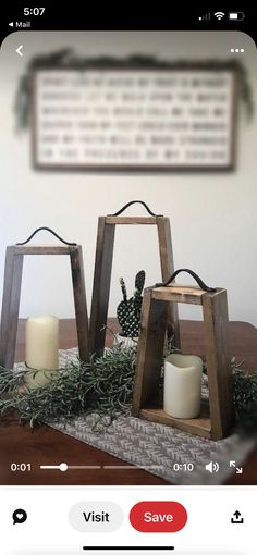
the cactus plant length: 0.16 m.
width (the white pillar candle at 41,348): 0.07 m.
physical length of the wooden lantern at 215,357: 0.34 m.
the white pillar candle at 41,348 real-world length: 0.15 m.
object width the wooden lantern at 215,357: 0.18 m.
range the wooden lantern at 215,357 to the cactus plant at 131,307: 0.36 m.
